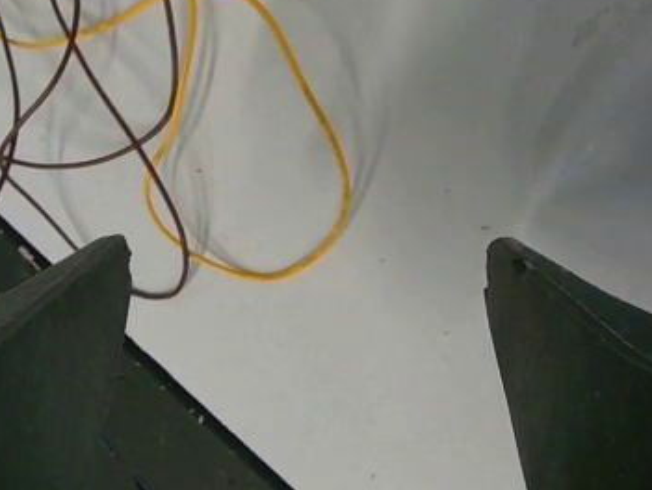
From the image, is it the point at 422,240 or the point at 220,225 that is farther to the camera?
the point at 220,225

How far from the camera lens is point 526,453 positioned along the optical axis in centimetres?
12.9

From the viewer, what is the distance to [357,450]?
0.230 m

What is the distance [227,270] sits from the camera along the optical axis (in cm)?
23.2

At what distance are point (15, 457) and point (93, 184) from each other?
0.173 meters

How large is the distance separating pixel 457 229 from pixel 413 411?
6.1cm

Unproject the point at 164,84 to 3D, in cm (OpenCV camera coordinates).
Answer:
(-4.9, -4.8, 21.4)

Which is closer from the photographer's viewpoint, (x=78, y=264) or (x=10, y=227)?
(x=78, y=264)

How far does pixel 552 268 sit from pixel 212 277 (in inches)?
5.37

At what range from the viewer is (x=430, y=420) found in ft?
0.675

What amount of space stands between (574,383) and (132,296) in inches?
7.81

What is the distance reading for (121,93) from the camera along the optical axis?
8.98 inches

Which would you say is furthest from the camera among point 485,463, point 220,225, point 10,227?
point 10,227

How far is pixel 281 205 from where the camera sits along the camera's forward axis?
0.674 ft

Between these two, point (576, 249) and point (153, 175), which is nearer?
point (576, 249)

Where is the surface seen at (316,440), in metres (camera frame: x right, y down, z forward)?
(-0.003, 0.062, 0.240)

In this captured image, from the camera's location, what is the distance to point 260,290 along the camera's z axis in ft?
0.741

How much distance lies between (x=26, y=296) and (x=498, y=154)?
100 mm

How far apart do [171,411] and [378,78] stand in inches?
6.71

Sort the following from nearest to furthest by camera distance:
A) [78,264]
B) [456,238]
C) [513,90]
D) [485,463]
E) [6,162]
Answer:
[78,264]
[513,90]
[456,238]
[485,463]
[6,162]

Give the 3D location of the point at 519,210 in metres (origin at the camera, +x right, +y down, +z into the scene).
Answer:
(0.043, -0.008, 0.162)

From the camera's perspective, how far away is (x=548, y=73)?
14.5 cm

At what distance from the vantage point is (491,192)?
16.4 centimetres
